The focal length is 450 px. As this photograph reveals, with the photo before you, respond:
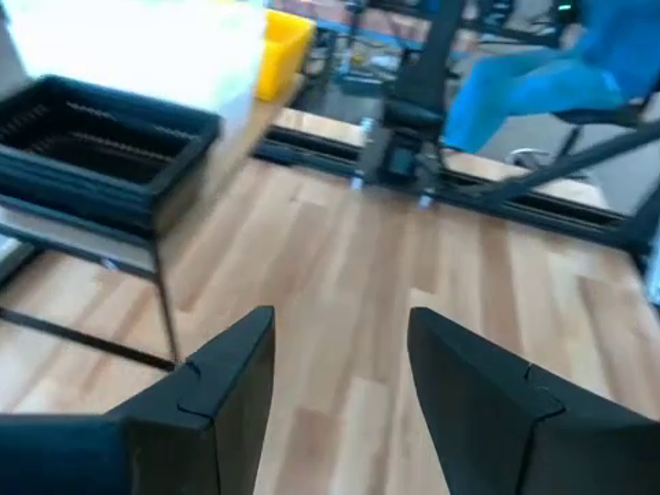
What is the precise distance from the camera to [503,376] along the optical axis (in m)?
0.071

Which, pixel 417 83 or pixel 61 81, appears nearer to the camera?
pixel 61 81

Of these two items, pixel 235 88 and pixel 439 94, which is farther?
pixel 439 94

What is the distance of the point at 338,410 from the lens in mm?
411

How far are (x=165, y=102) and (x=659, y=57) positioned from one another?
2.364 meters

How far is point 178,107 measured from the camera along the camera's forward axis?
0.341 metres

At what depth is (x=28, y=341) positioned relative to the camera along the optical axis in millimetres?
403

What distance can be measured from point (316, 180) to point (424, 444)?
1.370 ft

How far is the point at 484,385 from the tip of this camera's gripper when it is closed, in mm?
43

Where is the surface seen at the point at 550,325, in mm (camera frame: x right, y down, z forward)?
(264, 93, 543)

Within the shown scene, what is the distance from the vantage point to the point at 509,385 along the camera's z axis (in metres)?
0.068

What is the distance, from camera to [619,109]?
2082mm

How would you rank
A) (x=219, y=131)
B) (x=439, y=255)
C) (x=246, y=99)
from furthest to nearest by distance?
(x=439, y=255)
(x=246, y=99)
(x=219, y=131)

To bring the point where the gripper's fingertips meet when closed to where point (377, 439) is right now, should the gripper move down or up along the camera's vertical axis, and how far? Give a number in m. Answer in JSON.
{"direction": "down", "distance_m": 0.151}

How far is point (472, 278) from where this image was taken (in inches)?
22.96

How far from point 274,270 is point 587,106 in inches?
82.20

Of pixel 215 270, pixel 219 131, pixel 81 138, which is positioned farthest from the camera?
pixel 215 270

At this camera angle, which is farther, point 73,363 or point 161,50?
point 73,363

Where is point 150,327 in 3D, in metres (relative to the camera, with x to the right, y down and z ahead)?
(-0.181, 0.081, 0.440)

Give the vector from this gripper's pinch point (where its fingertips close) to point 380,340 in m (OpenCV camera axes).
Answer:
(0.048, 0.080, 0.371)

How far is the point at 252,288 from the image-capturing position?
50.4 centimetres

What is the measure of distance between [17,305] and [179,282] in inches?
6.26

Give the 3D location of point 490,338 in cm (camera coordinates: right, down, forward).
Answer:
(18.1, 10.4, 51.1)

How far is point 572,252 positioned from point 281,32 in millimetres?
512

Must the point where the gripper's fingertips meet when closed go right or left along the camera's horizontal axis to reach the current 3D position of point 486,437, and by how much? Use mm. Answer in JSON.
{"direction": "right", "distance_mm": 20}

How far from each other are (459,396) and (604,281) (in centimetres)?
65.2

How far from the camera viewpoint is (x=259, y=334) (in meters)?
0.085
